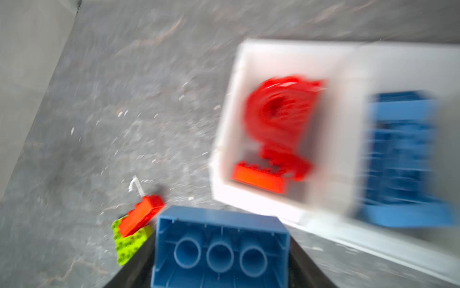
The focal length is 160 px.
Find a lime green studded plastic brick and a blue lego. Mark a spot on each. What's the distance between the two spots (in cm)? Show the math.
Lime green studded plastic brick: at (128, 244), depth ≈ 25.2 cm
Blue lego: at (400, 204), depth ≈ 15.9 cm
Difference in the image plane ≈ 33.4 cm
Depth difference = 25.2 - 15.9 = 9.3 cm
Straight-line distance = √(difference in the image plane² + depth difference²) = √(33.4² + 9.3²) = 34.7 cm
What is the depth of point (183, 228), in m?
0.073
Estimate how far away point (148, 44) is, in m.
0.344
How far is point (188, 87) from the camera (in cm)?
29.5
